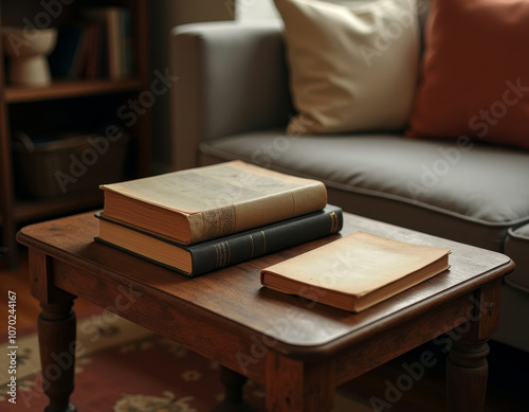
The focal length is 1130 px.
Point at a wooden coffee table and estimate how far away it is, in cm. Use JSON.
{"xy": [268, 315], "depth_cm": 128.1}
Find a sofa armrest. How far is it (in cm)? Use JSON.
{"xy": [225, 83], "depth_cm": 226.8}
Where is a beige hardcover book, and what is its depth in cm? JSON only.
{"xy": [211, 201], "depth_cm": 141.9}
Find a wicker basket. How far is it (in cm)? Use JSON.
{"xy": [67, 163], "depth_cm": 266.9}
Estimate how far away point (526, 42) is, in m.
2.037
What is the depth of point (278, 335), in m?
1.232
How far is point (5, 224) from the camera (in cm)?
250.3
